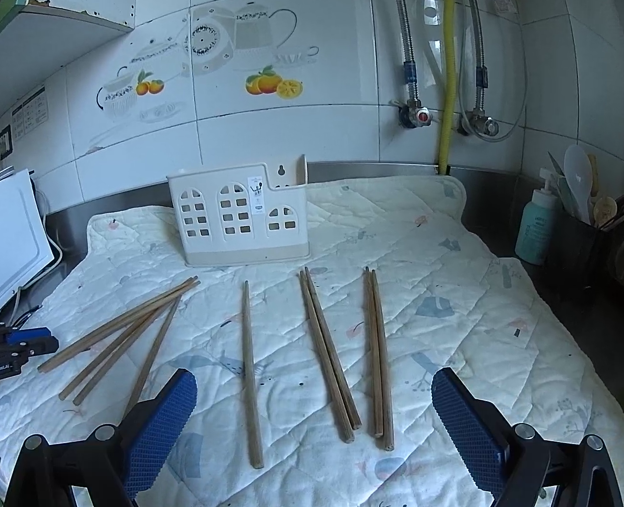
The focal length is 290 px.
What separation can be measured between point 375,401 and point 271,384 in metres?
0.085

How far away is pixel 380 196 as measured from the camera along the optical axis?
0.511m

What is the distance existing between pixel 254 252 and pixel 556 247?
1.547 ft

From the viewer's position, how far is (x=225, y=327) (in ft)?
0.953

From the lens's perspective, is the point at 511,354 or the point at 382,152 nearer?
the point at 511,354

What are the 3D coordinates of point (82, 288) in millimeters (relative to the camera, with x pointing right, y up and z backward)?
(-394, -46, -389)

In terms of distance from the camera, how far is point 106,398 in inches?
7.82

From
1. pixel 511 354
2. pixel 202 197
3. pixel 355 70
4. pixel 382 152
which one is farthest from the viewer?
pixel 382 152

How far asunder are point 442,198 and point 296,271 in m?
0.317

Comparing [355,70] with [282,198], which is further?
[355,70]

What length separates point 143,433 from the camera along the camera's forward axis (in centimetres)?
6.1

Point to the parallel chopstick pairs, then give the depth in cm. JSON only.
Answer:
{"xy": [334, 355], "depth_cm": 24.2}

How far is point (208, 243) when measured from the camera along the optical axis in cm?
40.7

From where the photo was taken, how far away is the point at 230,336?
27.8 centimetres

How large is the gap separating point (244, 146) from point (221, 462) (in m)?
0.496

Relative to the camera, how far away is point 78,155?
0.489 m

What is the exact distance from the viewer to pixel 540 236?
0.373 m

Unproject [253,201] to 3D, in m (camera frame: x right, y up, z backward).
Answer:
(-0.077, 0.069, -0.380)
